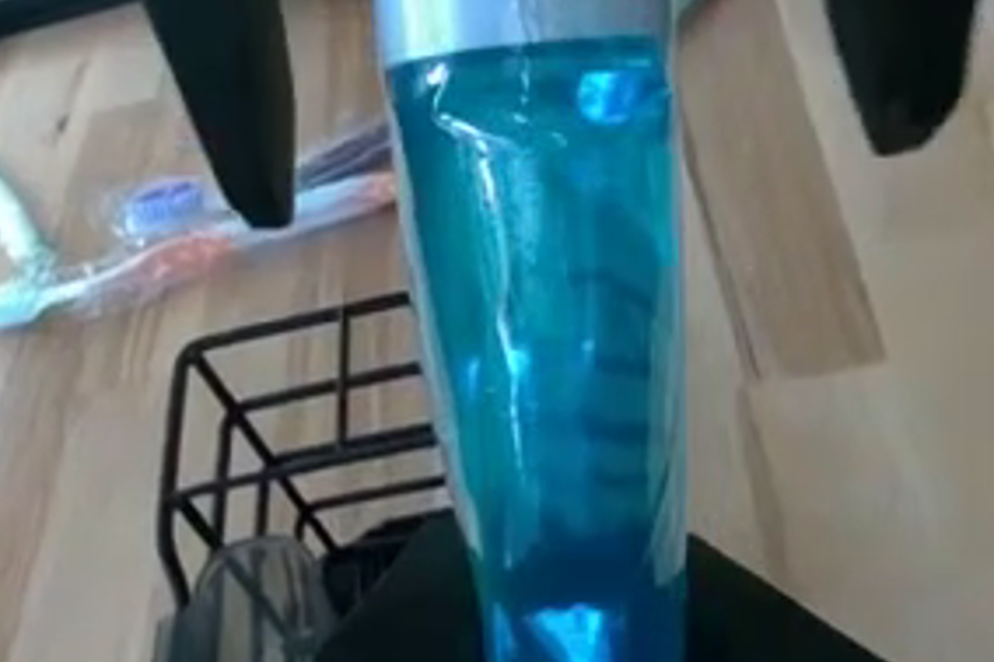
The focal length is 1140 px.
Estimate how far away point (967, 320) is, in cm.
31.9
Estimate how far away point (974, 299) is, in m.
0.323
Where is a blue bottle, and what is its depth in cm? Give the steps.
Location: (558, 394)
Edges: (433, 386), (681, 365)
Size in the image = sqrt((681 - 433)^2 + (386 - 365)^2) = 249 px
Physical size: about 1.8 cm
Depth = focal length * physical size / size in the image = 1140 * 1.8 / 249 = 8.2 cm
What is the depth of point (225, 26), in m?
0.087
